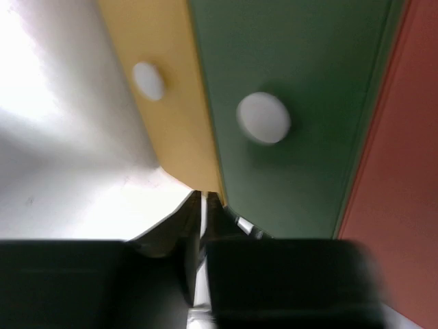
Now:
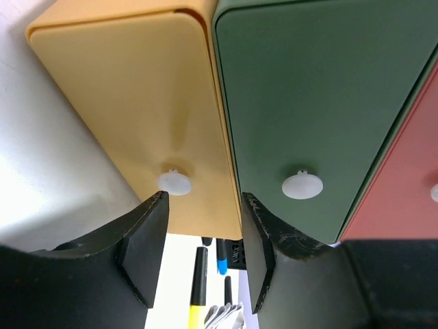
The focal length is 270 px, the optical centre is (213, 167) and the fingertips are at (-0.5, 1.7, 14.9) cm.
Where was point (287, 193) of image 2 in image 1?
[248, 127]
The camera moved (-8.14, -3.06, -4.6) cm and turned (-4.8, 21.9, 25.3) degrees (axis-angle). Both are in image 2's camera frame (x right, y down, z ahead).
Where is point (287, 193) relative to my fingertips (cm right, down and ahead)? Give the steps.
In image 1: (248, 127)
Lens distortion: small
With the camera's turn undone = (248, 127) rotated by (4.8, -21.9, -25.3) degrees = (119, 114)
Shift in x = 119 - 287 = -168 px
Pixels from centre = 119 - 213 = -94 px
Depth = (focal length * move right - pixels from centre * move ahead) / shift = (270 * (-8.14) - (-94) * (-4.6)) / (-168) = (-2197.8 - 432.4) / (-168) = -2630.2 / (-168) = 15.7 cm
Right of the camera = (x - centre x) * depth / focal length = (287 - 213) * 15.7 / 270 = 4.3 cm
Down from the camera = (y - centre y) * depth / focal length = (193 - 167) * 15.7 / 270 = 1.5 cm
From the fingertips = (right, down, depth) - fingertips = (4.3, 1.5, 15.7) - (-0.5, 1.7, 14.9) = (4.8, -0.2, 0.8) cm
Between the fingers? maybe
